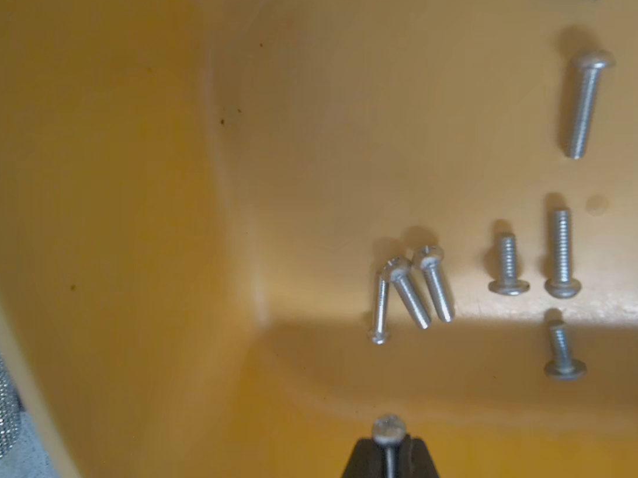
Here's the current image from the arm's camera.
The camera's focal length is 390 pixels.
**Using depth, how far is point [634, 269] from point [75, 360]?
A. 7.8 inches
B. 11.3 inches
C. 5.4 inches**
C.

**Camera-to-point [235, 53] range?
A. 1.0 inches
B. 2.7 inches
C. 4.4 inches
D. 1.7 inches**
C.

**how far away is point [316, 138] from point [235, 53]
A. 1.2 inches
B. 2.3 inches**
A.

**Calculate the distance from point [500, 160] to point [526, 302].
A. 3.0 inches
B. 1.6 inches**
B.

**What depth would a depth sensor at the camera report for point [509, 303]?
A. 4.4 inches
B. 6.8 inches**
A.

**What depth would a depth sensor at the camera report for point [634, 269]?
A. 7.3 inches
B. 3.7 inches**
B.

